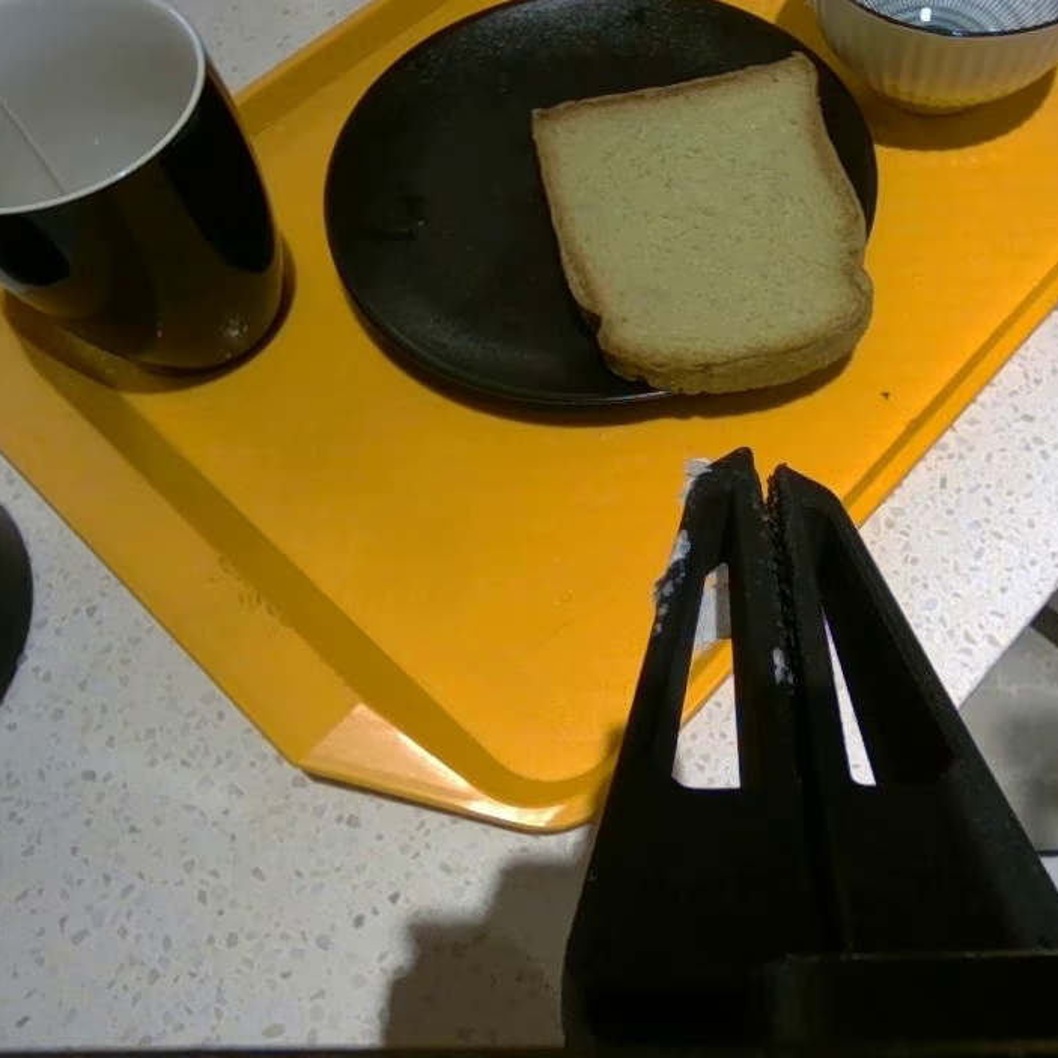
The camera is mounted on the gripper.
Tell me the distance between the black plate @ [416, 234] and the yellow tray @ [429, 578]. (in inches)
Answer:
~5 in
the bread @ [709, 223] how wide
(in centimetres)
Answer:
Something like 11 cm.
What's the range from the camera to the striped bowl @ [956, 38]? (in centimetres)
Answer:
Roughly 34 cm.
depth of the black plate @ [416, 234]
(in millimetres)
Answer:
Maybe 365 mm.
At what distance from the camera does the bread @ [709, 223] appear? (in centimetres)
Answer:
Roughly 35 cm.
